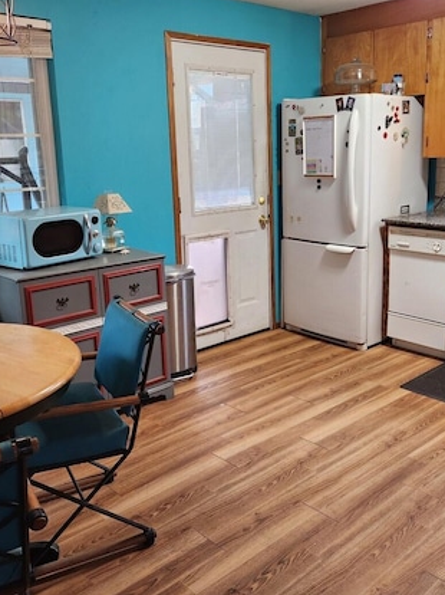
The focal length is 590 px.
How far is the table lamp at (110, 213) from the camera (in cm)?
335.7
